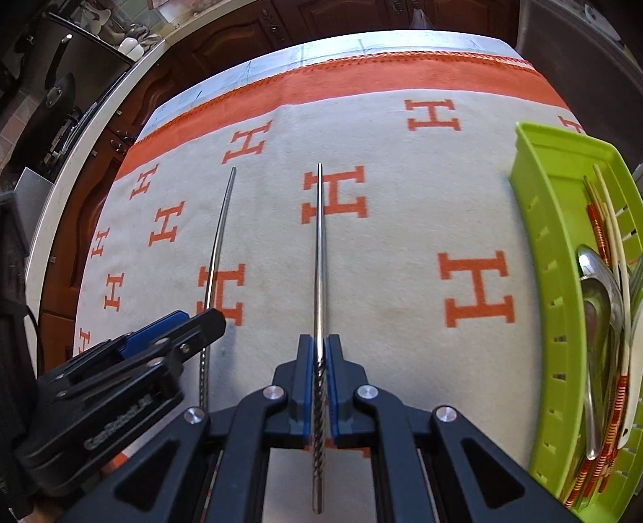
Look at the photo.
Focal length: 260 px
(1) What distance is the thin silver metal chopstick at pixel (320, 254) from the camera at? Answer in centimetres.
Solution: 16.1 centimeters
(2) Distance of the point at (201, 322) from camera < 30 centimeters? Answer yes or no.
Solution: yes
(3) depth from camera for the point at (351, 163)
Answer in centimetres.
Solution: 18.3 centimeters
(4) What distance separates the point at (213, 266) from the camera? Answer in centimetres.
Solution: 18.7 centimeters
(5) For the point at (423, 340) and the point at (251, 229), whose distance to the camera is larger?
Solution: the point at (251, 229)
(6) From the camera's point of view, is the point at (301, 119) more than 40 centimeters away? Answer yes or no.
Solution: no
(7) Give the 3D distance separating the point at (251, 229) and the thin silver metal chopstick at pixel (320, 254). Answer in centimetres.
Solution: 6.2 centimeters
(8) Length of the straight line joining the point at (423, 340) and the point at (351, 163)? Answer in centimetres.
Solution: 13.3 centimeters
